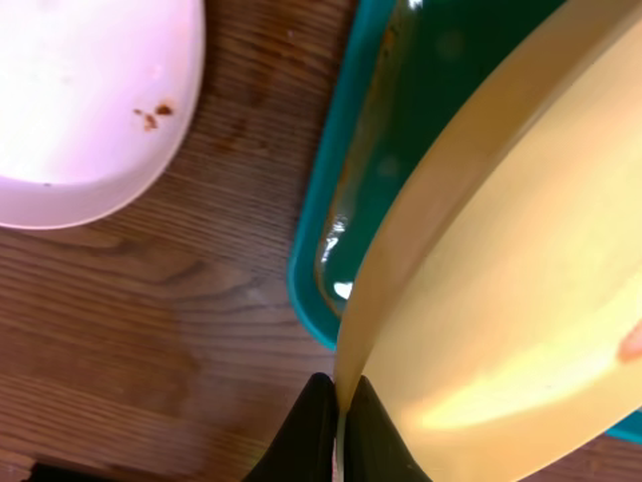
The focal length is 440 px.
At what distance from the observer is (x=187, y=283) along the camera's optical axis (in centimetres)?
22.9

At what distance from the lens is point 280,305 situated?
228mm

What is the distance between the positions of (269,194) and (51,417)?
0.224 metres

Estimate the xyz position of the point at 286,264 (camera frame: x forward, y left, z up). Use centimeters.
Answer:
(20.1, 1.5, -1.1)

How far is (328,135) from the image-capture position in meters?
0.177

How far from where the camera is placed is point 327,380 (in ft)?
0.287

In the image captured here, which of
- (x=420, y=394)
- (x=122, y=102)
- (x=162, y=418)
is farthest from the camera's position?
(x=162, y=418)

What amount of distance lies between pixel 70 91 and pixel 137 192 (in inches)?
2.02

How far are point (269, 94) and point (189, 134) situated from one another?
4.1 centimetres

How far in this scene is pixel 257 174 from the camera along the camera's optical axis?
198 mm

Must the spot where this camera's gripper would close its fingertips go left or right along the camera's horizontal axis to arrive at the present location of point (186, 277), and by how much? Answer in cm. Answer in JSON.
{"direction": "left", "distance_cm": 7.2}

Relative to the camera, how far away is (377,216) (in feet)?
0.645

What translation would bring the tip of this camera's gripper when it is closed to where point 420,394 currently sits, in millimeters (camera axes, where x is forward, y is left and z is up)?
(27, -25, -9)

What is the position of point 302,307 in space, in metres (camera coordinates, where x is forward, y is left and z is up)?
(0.208, 0.008, -0.032)

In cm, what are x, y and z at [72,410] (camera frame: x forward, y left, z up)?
(28.5, 16.0, -10.9)

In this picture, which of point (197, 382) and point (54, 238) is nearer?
point (54, 238)

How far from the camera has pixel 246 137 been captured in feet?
0.626

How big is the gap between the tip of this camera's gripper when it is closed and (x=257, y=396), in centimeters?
17.8

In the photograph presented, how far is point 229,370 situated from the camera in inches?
9.92

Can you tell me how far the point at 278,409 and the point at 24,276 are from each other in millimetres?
160

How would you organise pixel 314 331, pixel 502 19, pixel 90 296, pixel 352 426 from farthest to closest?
pixel 90 296 > pixel 314 331 > pixel 502 19 > pixel 352 426

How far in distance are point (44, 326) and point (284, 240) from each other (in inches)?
6.16

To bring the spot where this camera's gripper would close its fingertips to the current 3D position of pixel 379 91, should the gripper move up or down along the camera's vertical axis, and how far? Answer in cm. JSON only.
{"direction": "up", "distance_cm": 9.4}

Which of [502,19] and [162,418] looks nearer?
[502,19]

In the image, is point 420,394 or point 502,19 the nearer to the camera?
point 420,394

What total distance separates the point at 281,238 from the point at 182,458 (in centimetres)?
18.3

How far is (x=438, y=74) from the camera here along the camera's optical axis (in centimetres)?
16.7
